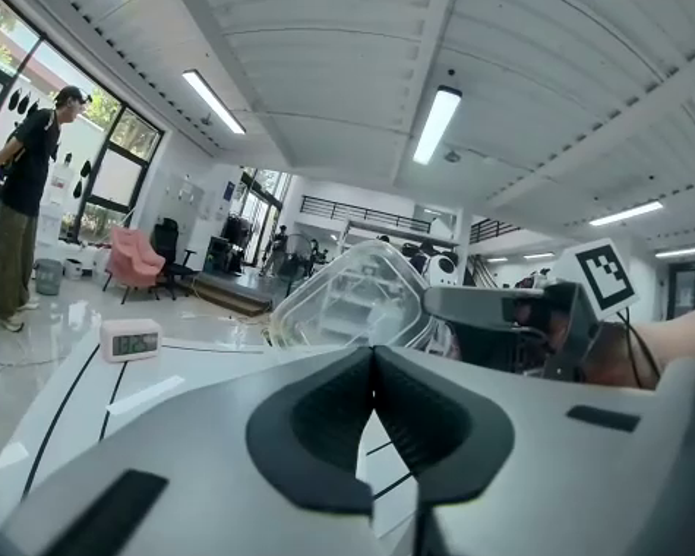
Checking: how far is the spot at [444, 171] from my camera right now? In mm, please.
2886 millimeters or so.
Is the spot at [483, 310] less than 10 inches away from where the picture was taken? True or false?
True
